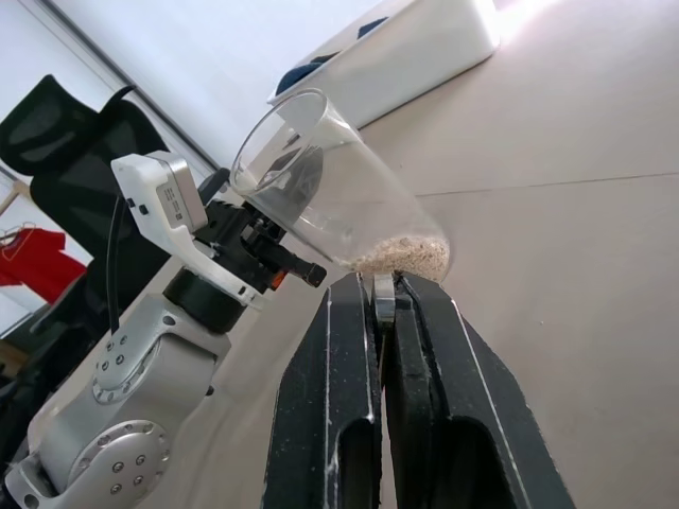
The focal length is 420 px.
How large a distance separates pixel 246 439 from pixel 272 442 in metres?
0.20

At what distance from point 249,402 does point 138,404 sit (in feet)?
0.23

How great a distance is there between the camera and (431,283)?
0.08 m

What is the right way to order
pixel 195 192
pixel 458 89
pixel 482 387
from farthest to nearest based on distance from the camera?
pixel 458 89 > pixel 195 192 > pixel 482 387

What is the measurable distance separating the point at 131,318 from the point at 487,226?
20.6 centimetres

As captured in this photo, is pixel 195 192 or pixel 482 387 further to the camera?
pixel 195 192

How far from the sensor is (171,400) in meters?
0.23

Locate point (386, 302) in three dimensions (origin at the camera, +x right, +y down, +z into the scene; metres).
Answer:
(0.010, 0.009, 0.076)

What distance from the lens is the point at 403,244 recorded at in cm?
21.7

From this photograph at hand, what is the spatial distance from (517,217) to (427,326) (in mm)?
174

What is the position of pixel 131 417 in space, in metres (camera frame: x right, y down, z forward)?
(-0.103, 0.082, 0.211)

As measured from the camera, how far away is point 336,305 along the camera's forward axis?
7.7 cm

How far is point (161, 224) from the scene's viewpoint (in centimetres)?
20.8

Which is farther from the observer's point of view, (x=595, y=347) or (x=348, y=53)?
(x=348, y=53)

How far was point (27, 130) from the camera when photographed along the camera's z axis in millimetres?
993

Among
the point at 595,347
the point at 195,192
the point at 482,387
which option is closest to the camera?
the point at 482,387

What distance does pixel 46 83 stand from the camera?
3.117 feet

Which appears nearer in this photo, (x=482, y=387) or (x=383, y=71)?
(x=482, y=387)

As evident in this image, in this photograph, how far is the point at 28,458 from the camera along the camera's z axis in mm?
214

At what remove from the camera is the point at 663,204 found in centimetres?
17.1

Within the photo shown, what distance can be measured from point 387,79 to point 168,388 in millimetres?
348

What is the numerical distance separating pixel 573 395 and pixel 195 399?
0.19 m

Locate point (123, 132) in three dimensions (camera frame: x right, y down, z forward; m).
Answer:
(-0.511, -0.302, 1.008)
